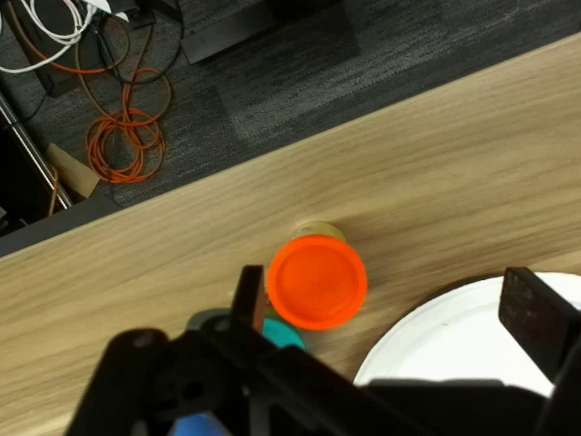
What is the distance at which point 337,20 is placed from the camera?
48.99 inches

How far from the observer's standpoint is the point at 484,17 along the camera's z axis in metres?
1.211

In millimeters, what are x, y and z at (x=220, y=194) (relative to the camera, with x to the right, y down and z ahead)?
(-43, -15, 275)

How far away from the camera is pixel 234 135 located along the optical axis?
1.350 metres

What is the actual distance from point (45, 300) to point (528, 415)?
306 millimetres

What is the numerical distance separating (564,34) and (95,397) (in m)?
1.465

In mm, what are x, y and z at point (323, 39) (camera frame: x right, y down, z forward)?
(94, -505, 1260)

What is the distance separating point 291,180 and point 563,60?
0.164 m

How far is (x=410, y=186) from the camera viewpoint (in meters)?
0.264

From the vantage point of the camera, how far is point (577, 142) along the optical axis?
250 millimetres

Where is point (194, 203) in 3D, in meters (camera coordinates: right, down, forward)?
(-0.060, -0.009, 0.278)

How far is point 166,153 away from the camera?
1.380 m

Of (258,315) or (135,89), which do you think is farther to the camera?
(135,89)

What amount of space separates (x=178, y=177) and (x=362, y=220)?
1200 millimetres

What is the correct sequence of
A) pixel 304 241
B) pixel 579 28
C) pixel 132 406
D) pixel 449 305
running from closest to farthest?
pixel 132 406
pixel 304 241
pixel 449 305
pixel 579 28

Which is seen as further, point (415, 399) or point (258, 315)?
point (258, 315)

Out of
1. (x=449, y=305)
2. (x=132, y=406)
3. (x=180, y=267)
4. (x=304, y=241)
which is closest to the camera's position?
(x=132, y=406)

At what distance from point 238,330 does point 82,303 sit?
0.231 metres

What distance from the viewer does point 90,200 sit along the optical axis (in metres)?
1.347

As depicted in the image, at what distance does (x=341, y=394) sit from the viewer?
83 millimetres

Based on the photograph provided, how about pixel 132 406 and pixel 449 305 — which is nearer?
pixel 132 406

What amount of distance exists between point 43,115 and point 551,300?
1.536 m

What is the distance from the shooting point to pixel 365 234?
27.4 centimetres
